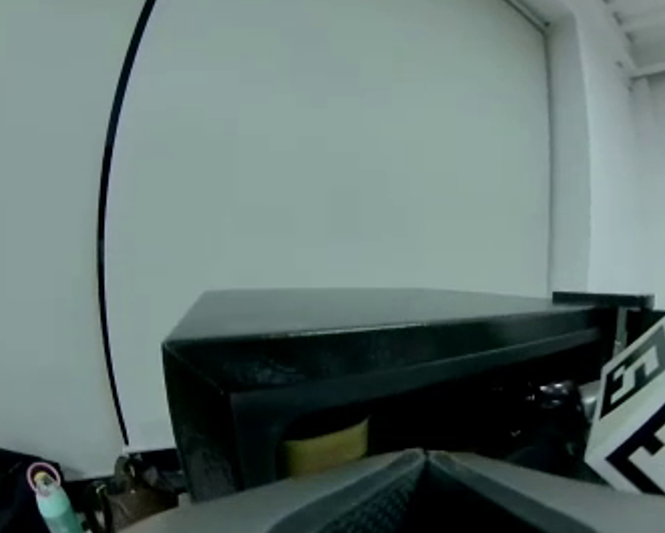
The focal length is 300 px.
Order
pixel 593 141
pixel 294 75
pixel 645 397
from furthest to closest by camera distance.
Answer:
pixel 593 141, pixel 294 75, pixel 645 397

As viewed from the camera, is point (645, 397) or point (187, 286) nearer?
point (645, 397)

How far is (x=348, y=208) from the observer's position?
3.044ft

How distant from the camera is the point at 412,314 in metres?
0.171

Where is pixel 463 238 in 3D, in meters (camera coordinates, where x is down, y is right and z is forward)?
(-0.117, 0.493, 1.092)

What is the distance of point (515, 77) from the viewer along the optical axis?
3.962ft

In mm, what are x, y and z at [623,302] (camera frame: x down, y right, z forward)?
(30, 282, 208)

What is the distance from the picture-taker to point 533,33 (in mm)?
1281

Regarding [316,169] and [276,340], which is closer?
[276,340]

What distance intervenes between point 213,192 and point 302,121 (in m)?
0.316

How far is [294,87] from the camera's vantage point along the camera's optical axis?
86.2 cm

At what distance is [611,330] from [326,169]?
2.702 ft

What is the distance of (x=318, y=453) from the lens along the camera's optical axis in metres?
0.273

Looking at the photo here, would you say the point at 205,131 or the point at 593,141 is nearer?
the point at 205,131

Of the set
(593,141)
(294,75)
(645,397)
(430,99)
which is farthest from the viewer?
(593,141)

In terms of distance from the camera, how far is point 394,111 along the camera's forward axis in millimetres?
978

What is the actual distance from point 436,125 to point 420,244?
18.02 inches

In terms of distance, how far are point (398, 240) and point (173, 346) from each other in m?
0.933

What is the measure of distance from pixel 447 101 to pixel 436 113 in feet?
0.281

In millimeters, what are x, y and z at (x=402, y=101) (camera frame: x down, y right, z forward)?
(-581, 217, 990)

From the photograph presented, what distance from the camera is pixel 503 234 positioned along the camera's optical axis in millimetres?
1175

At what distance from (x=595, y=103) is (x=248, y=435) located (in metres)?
2.033

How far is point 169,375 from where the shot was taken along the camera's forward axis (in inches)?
4.13
